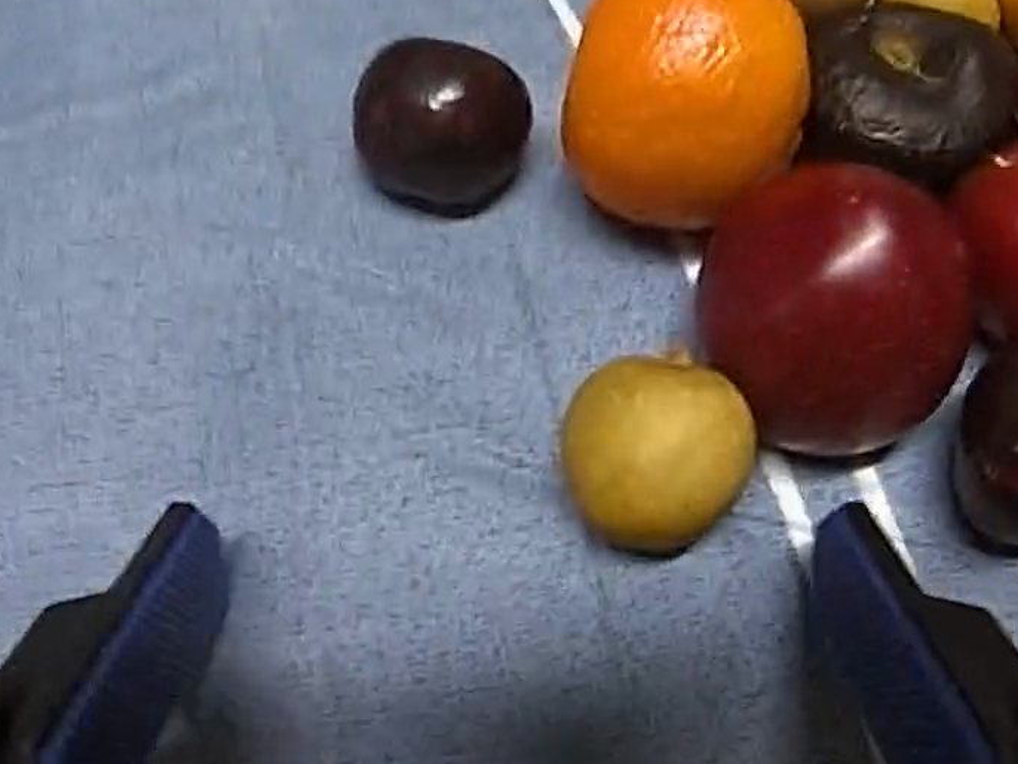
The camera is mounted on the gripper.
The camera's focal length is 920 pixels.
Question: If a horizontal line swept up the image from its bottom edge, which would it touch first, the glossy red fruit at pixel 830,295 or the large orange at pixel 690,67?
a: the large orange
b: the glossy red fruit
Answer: b

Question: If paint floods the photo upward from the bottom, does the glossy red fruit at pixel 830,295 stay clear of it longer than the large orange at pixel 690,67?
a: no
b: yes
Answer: a

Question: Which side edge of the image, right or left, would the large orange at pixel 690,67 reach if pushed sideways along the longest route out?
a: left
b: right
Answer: a

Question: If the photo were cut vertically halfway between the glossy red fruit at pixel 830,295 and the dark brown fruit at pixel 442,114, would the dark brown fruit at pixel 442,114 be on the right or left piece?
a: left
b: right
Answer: a

